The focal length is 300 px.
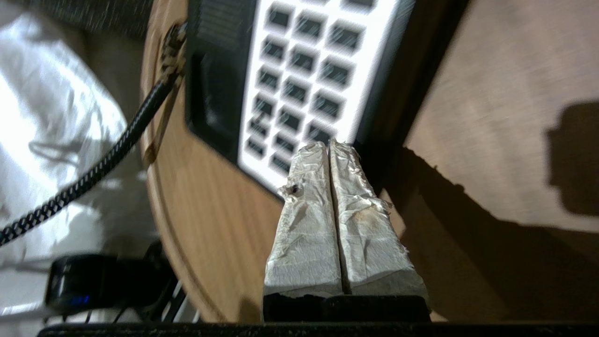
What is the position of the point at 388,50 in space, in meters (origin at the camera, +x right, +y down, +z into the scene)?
(0.034, -0.046, 0.113)

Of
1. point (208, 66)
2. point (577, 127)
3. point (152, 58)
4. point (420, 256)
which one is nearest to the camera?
point (577, 127)

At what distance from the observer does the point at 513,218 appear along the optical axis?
0.433 feet

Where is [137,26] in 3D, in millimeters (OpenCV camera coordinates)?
(-233, -211, 426)

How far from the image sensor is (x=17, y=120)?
0.426 meters

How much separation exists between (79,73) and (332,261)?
1.536 ft

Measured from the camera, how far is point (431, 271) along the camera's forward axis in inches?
6.24

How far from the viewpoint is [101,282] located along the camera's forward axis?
454 mm

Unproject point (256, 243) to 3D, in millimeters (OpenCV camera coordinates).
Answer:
(-35, 57, 243)

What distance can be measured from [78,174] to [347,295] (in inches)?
21.91

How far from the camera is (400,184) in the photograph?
6.42 inches

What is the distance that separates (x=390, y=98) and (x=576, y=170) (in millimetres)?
78

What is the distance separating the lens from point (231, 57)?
17.5 centimetres

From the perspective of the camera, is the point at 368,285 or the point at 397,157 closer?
the point at 368,285

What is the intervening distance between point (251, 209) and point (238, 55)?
0.120 meters

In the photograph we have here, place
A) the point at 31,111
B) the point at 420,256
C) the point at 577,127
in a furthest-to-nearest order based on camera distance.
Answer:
the point at 31,111
the point at 420,256
the point at 577,127

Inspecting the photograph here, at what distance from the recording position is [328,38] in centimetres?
12.9

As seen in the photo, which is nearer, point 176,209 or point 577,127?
point 577,127

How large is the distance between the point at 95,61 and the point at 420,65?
0.496 metres

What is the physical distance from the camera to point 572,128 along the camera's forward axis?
0.116m

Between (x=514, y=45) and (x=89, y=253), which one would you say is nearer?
(x=514, y=45)

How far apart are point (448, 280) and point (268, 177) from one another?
112mm

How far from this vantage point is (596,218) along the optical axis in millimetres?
115
